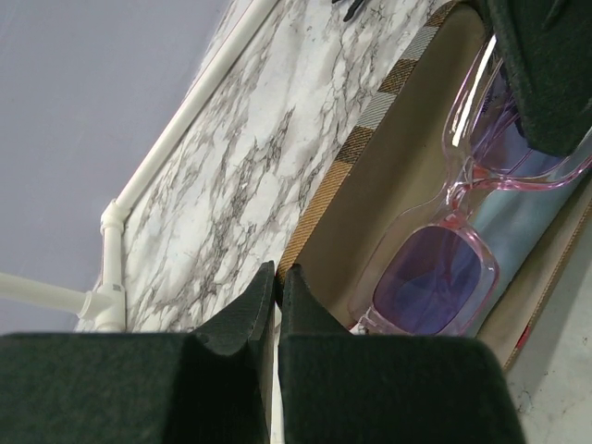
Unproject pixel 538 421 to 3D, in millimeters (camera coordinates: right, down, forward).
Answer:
(96, 78, 144)

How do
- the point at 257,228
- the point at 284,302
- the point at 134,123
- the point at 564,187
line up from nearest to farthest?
the point at 284,302
the point at 564,187
the point at 257,228
the point at 134,123

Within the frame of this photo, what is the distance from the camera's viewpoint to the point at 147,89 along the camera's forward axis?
1.945 ft

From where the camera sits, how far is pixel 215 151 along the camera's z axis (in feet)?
1.453

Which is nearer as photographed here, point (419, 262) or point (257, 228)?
point (419, 262)

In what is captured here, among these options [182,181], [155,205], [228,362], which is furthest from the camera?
[155,205]

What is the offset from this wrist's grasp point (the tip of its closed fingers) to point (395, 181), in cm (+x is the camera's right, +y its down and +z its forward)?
(4.8, -3.8, 0.5)

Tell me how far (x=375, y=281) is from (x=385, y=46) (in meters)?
0.221

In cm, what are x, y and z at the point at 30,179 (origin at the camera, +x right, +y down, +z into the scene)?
(-39.5, -6.9, 52.8)

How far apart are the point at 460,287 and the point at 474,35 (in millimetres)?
110

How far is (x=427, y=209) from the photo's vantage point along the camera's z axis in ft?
0.466

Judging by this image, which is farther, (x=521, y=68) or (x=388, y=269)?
(x=388, y=269)

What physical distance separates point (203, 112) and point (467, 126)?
1.487 ft

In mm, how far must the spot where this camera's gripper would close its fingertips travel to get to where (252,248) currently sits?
174

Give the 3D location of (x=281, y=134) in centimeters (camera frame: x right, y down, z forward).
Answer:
(-1.7, -8.9, 35.2)

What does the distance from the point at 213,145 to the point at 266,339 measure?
0.408 meters

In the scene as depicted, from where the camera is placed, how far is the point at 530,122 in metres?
0.108

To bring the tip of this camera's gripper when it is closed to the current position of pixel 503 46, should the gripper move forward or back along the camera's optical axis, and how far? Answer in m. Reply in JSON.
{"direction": "back", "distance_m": 0.044}

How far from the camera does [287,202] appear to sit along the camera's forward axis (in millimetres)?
307

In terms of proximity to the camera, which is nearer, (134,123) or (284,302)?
(284,302)

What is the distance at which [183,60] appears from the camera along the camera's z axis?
2.018 feet

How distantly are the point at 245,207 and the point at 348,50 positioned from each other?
172 millimetres

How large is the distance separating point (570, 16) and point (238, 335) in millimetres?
120

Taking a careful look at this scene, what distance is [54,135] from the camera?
53.3 cm

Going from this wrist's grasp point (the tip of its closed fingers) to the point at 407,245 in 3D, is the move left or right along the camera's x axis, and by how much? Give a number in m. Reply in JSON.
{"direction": "right", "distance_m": 0.050}

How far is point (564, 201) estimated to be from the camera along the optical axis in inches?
5.79

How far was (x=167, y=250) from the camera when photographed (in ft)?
1.441
